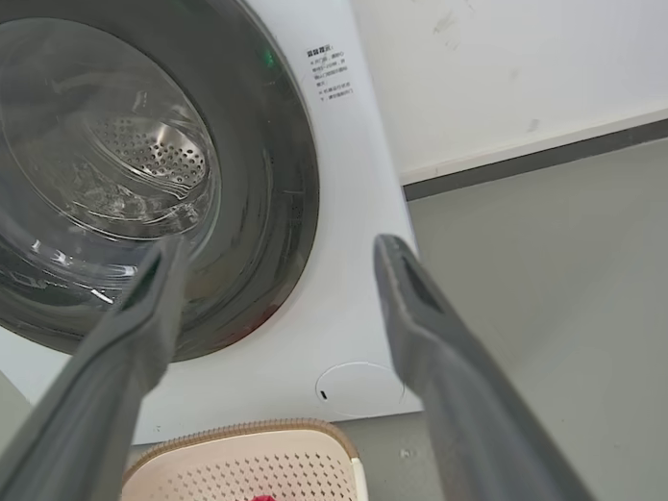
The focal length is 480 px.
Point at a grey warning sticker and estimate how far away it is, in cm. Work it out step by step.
Pixel: (329, 66)
Opposite edges: (323, 45), (336, 97)
Size in pixels = √((336 − 323)² + (97 − 45)²) = 54 px
Real size ≈ 4.5 cm
Distance from the camera = focal length × real size / size in pixels = 480 × 4.5 / 54 = 40.0 cm
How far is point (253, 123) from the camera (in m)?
0.41
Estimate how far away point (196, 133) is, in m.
0.51
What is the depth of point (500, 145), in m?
1.04
